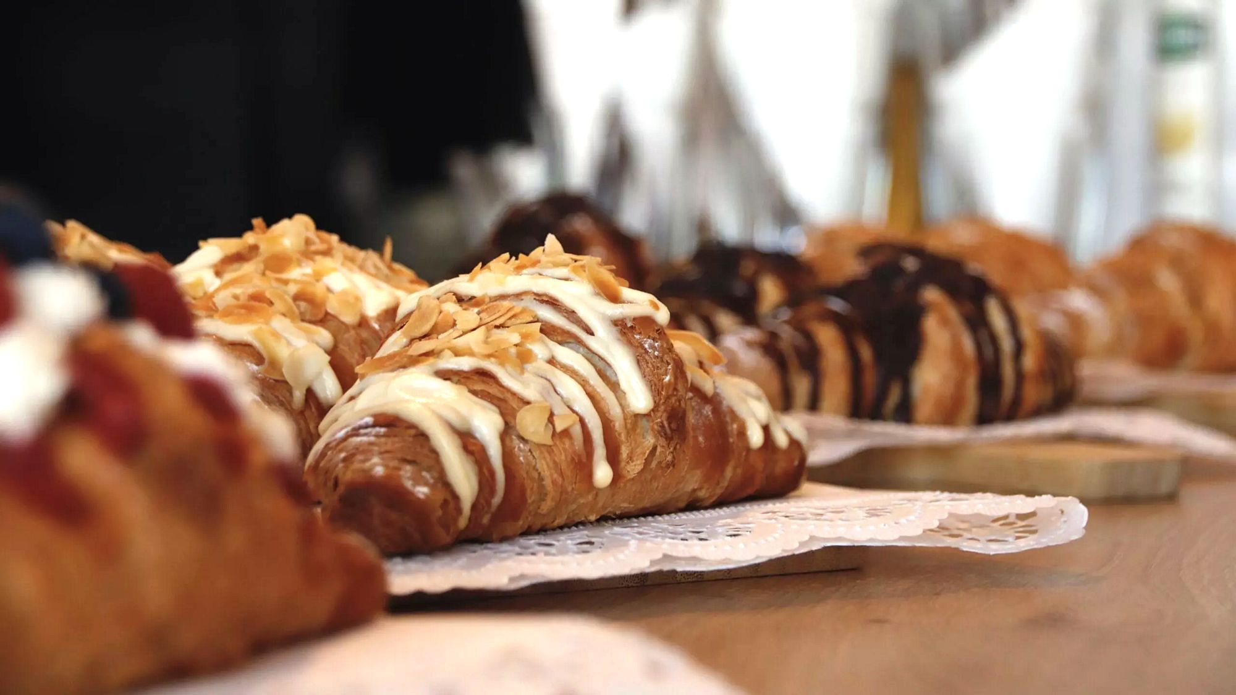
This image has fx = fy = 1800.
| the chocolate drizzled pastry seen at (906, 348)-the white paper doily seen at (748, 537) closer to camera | The white paper doily |
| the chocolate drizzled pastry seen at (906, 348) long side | 14.6 cm |
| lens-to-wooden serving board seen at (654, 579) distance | 47.0 cm |
